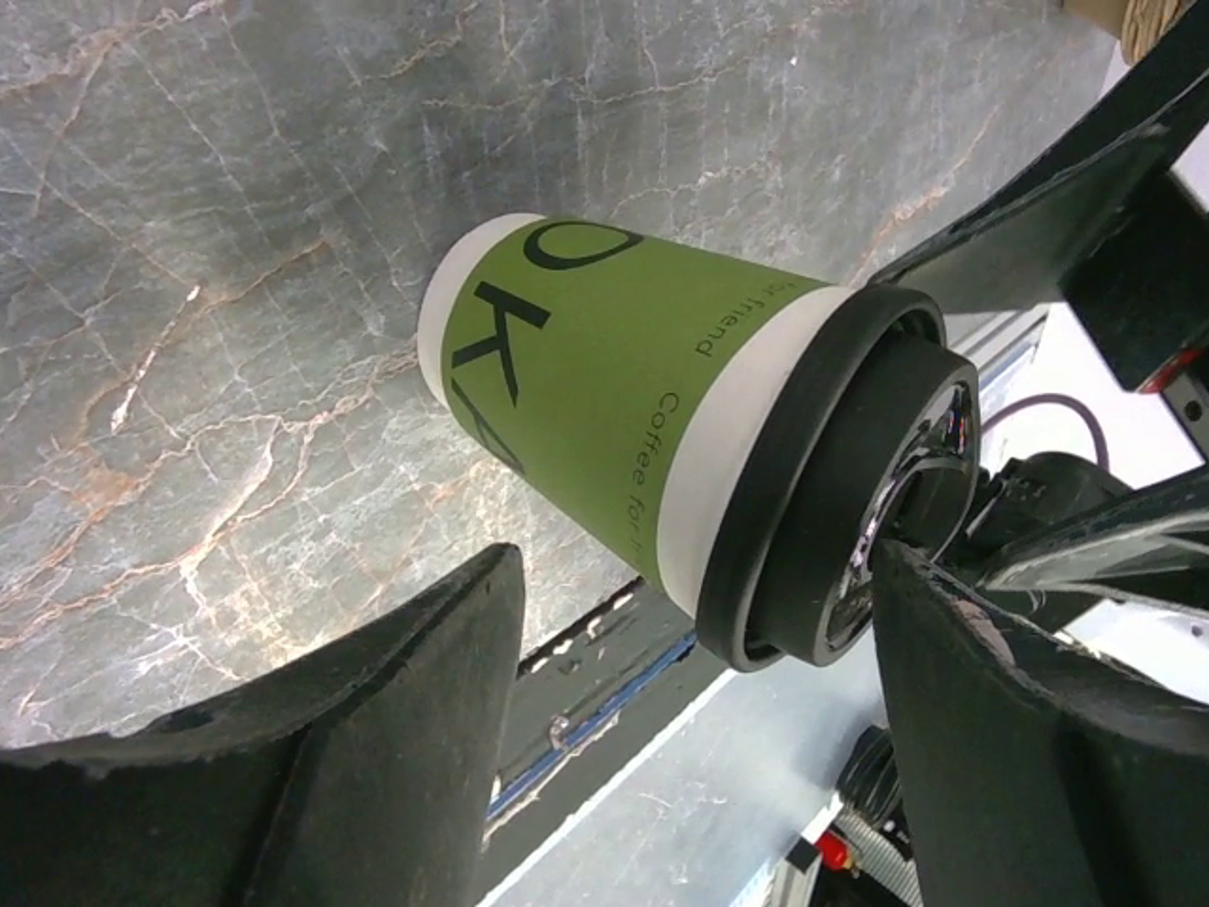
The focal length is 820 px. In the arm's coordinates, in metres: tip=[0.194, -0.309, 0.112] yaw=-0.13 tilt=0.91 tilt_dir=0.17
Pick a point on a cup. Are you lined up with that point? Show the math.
Cup: at (616, 399)
Spot straight below the gripper: (682, 551)
Gap right in the image ≈ 0.011 m (measured in the arm's xy plane; from this camera angle, the point appears left of the landing spot)
Gap up in the image ≈ 0.018 m
Image right, in the arm's axes = (cos(yaw), sin(yaw)) = (cos(-0.13), sin(-0.13)) = (0.992, -0.130)
Image up, in the arm's axes = (-sin(yaw), cos(yaw)) = (0.130, 0.992)
Move = gap right × image right + gap up × image up = 0.011 × (0.992, -0.130) + 0.018 × (0.130, 0.992) = (0.013, 0.016) m
New position = tip + move = (0.194, -0.309) + (0.013, 0.016) = (0.207, -0.293) m
Length of the move = √(0.013² + 0.016²) = 0.021 m
Lined up (within 0.02 m)? 0.021 ≥ 0.02, so no
